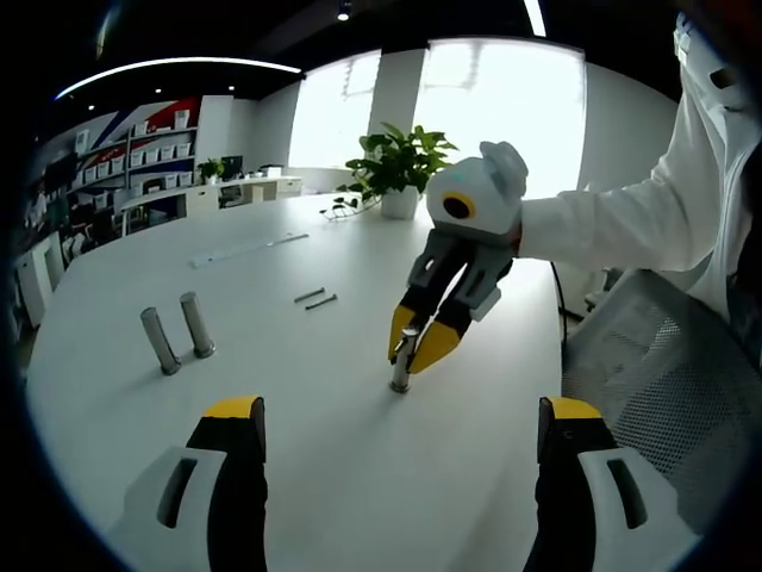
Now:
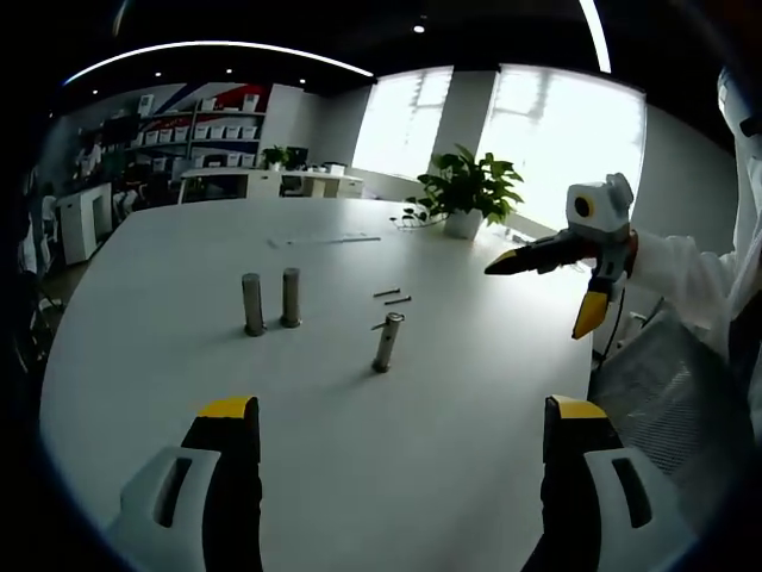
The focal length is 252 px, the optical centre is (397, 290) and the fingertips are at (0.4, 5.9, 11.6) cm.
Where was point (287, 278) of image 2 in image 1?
[185, 305]
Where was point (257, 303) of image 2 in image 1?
[162, 339]
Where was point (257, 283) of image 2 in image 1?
[155, 316]
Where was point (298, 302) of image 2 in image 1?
[202, 328]
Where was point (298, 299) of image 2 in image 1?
[202, 325]
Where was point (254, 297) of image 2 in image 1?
[156, 333]
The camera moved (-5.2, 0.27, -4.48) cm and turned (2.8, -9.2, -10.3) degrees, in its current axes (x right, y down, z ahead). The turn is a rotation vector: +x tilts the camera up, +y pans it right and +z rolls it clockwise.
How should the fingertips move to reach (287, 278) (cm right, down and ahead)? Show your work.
Match in image 1: (185, 305)
Lens distortion: too large to triangulate
Depth ≈ 24.3 cm
Right of the camera ≈ -11.4 cm
Down from the camera ≈ -1.3 cm
From the fingertips = (right, down, depth) - fingertips = (-11.4, -1.3, 24.3) - (0.4, 5.9, 11.6) = (-11.8, -7.2, 12.7) cm
Between the fingers? no
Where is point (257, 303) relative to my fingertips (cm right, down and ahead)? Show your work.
Match in image 1: (162, 339)
Lens distortion: too large to triangulate
Depth ≈ 22.7 cm
Right of the camera ≈ -14.2 cm
Down from the camera ≈ 1.4 cm
From the fingertips = (right, down, depth) - fingertips = (-14.2, 1.4, 22.7) - (0.4, 5.9, 11.6) = (-14.6, -4.5, 11.1) cm
Between the fingers? no
